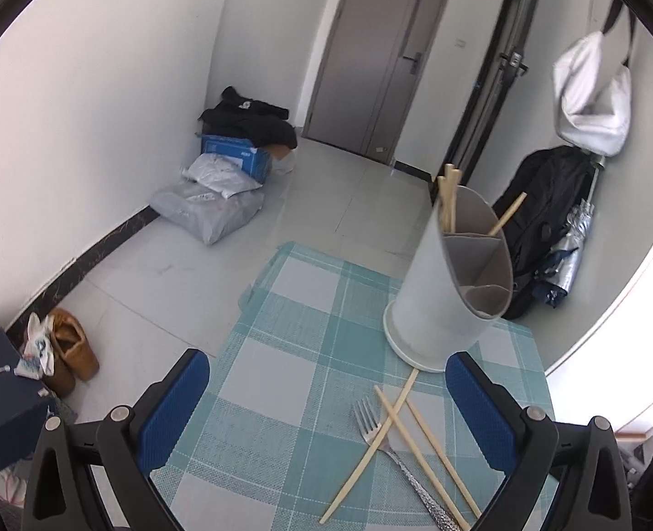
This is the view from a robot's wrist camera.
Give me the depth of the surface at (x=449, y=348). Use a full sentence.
The range from the camera to the surface at (x=449, y=348) is 10.0 inches.
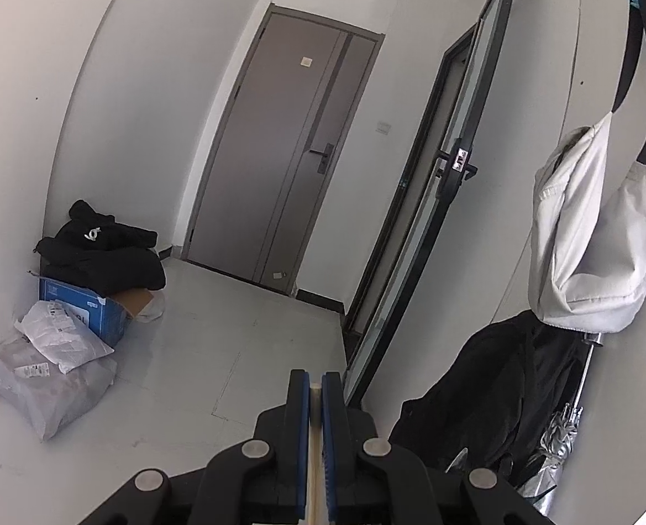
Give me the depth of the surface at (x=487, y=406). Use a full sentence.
The range from the camera to the surface at (x=487, y=406) is 14.1 inches.
